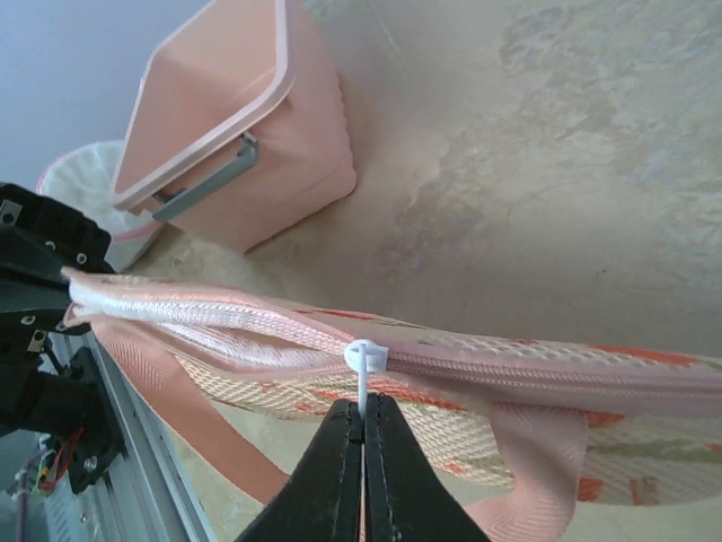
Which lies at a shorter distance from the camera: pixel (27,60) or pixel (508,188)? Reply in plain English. Pixel (508,188) is in front.
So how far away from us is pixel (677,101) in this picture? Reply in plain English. 12.2 inches.
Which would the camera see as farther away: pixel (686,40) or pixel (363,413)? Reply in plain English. Pixel (686,40).
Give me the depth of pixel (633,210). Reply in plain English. About 11.5 inches.
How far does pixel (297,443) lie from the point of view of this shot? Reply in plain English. 13.7 inches, roughly.
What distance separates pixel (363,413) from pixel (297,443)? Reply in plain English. 11.5 inches
